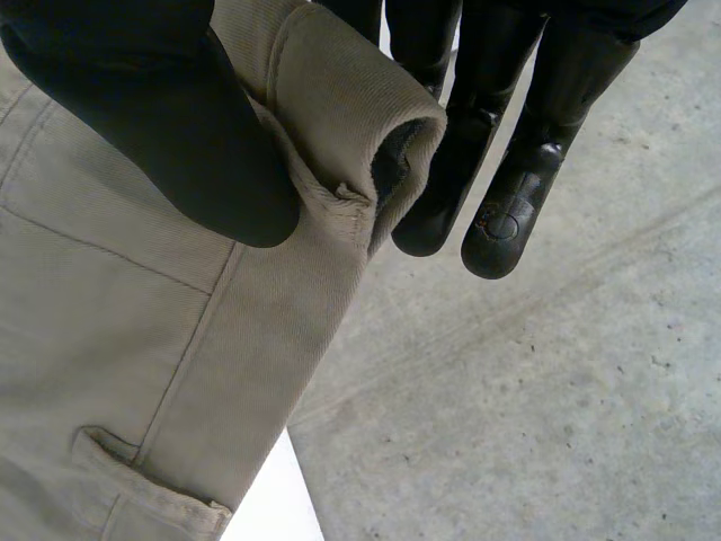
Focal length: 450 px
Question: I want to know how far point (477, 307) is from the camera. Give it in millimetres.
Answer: 756

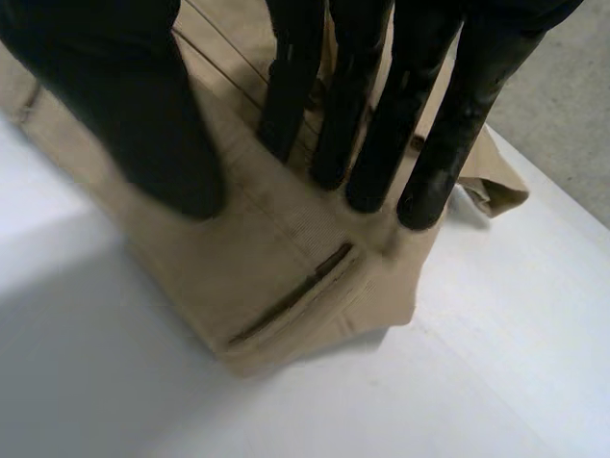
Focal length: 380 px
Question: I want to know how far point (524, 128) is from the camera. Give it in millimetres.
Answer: 607

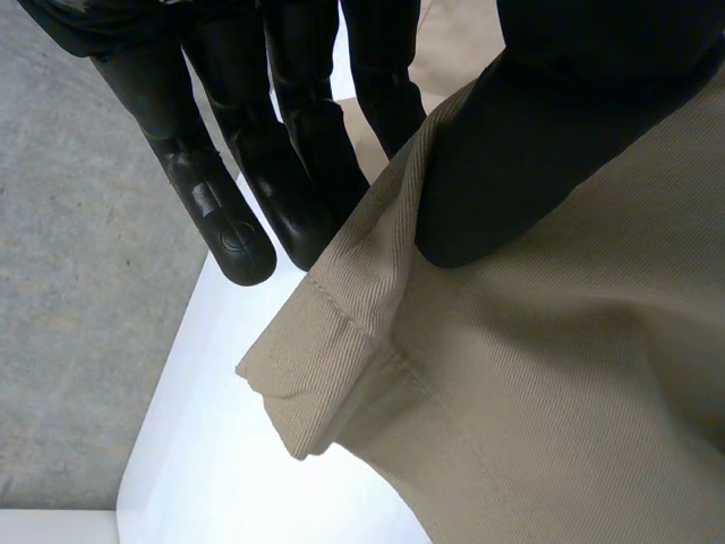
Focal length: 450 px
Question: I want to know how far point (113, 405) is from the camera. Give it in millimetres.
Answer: 649

